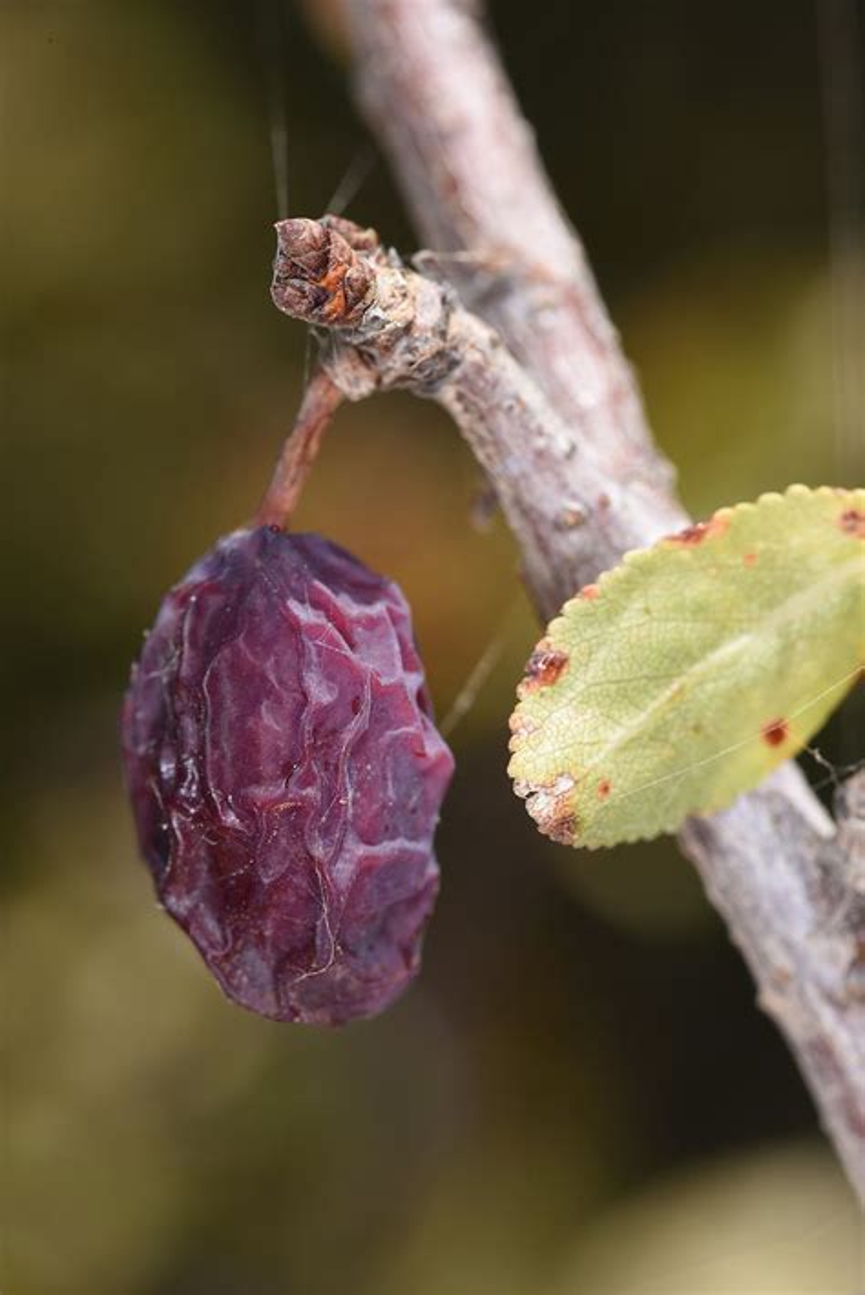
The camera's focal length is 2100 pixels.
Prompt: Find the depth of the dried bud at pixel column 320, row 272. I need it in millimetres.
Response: 88mm

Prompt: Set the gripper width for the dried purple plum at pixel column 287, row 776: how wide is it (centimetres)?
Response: 1.5cm

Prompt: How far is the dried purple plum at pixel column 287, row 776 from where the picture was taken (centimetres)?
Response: 9.7cm

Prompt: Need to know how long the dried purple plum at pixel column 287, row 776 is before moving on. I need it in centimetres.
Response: 2.4cm

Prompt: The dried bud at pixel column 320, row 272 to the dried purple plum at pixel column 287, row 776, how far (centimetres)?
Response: 2.4cm

